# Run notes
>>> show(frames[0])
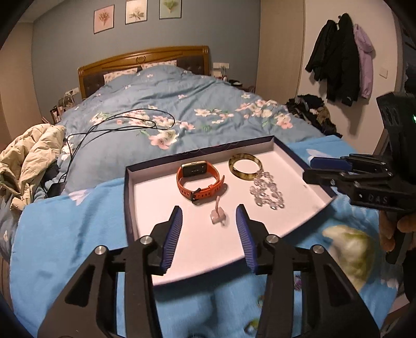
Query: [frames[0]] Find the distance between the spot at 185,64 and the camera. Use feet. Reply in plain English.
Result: Depth: 5.8 feet.
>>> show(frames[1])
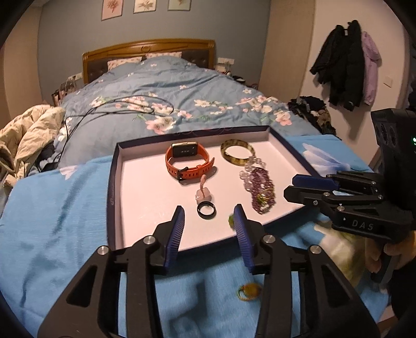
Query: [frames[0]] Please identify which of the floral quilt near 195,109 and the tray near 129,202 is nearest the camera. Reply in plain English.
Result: The tray is nearer the lens.
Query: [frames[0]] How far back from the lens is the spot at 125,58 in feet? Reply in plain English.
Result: Estimated at 4.8 feet.
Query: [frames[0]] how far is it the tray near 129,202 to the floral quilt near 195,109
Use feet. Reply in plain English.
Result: That's roughly 2.5 feet.
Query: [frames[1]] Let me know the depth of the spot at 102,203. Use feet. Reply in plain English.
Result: Maybe 0.6 feet.
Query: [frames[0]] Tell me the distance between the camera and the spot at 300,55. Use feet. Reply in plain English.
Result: It's about 4.4 feet away.
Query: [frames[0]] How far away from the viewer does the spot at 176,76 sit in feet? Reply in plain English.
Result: Roughly 4.8 feet.
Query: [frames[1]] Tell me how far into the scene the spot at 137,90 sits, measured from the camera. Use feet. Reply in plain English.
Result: 2.5 feet.
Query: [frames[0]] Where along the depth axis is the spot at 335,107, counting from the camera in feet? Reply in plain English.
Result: The spot at 335,107 sits about 3.9 feet away.
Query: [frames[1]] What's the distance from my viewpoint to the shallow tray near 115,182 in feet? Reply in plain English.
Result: Looks like 0.6 feet.
